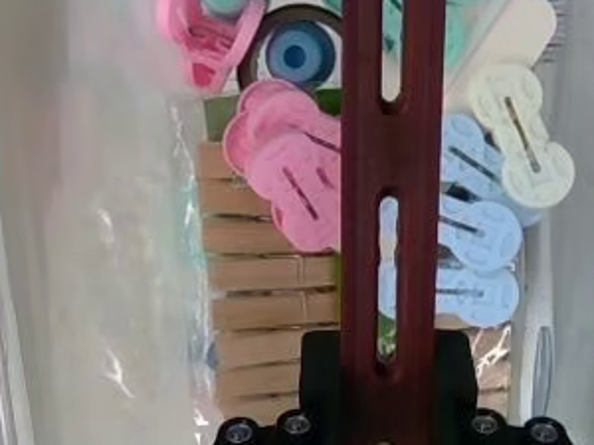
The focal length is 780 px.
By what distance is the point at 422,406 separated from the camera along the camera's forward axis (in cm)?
16.2

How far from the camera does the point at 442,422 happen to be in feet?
0.508

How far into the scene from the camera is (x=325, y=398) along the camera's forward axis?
15.8 cm

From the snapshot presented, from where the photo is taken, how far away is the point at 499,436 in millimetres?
149
